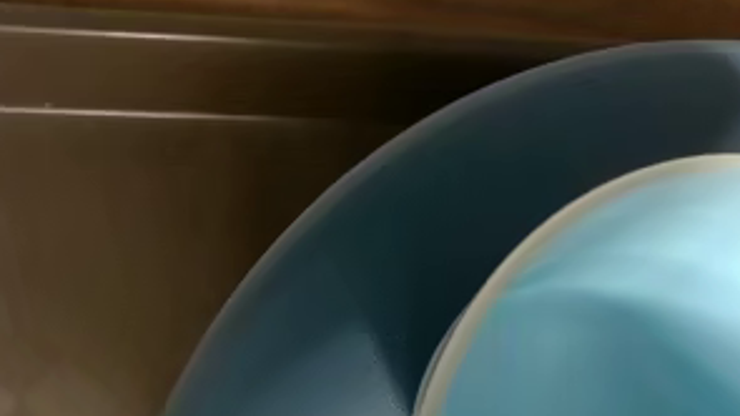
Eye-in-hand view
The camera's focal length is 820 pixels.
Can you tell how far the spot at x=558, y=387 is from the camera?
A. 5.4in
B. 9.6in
A

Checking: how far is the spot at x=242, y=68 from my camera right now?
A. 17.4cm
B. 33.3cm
A

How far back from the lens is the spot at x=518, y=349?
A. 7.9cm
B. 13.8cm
B

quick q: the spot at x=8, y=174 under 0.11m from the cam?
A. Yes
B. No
B

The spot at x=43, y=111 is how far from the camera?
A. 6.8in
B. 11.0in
A

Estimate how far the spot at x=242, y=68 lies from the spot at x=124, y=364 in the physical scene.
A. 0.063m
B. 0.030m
A

